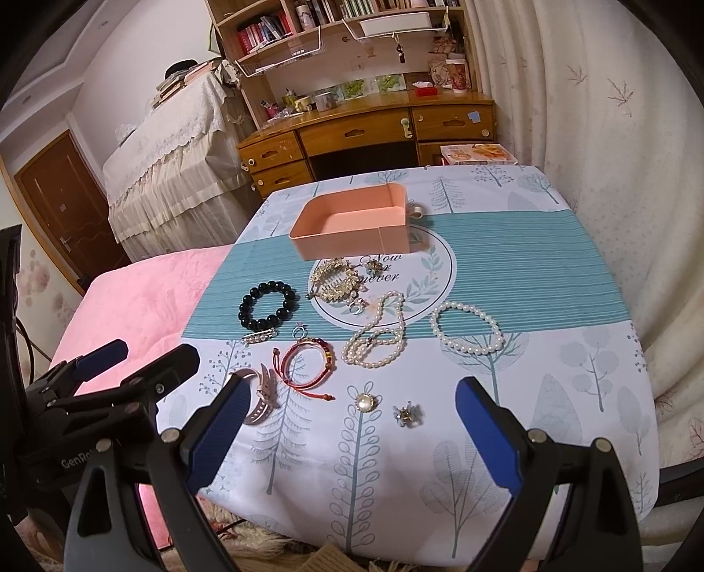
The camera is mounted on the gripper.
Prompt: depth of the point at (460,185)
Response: About 45.2 cm

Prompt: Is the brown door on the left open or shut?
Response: Shut

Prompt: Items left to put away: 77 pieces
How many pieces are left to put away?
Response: There are 77 pieces left to put away.

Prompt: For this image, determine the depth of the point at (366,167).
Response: About 117.5 cm

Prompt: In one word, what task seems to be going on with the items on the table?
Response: Tidying

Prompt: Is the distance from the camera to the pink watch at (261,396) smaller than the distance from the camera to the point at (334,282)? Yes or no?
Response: Yes

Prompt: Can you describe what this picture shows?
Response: Black robot grippers with blue pads reach toward a table with a tree-patterned cloth, where bracelets, beads and other jewelry lie in front of a pink box, with a wooden desk and shelves behind.

